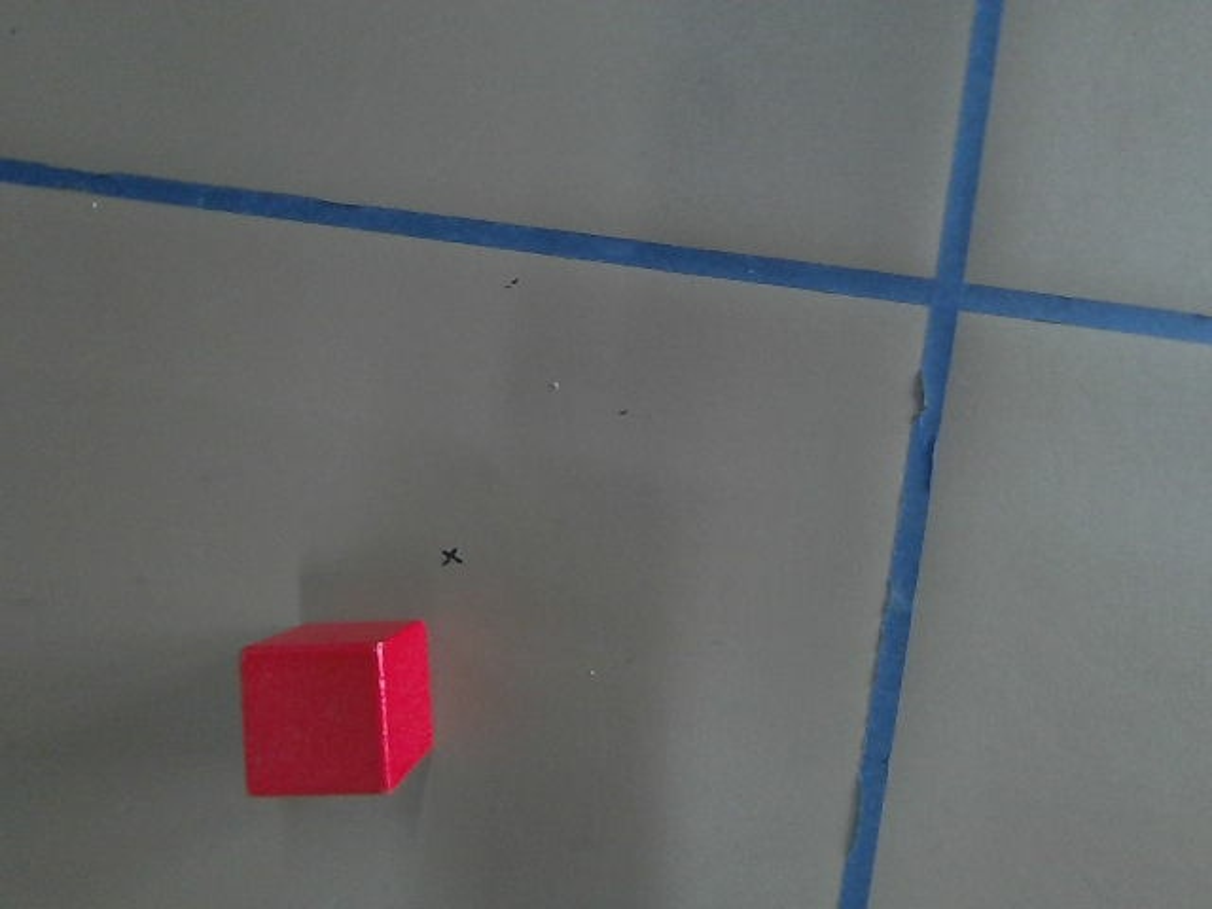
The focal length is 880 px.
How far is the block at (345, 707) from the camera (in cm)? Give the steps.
Actual size ~ 6.5 cm
Edge pixels: (242, 712), (430, 704)
Size in the image = sqrt((430 - 242)**2 + (712 - 704)**2) = 188 px
Distance from the camera = focal length * actual size / size in the image = 880 * 6.5 / 188 = 30.4 cm
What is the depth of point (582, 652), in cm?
32.9
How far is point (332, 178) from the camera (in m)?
0.342
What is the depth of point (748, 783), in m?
0.322
